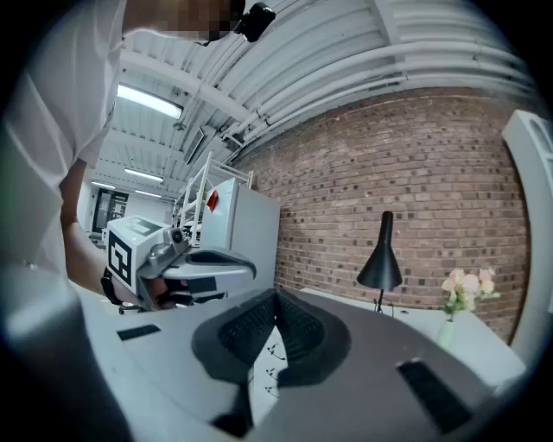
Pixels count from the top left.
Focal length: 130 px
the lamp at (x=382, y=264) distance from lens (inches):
12.5
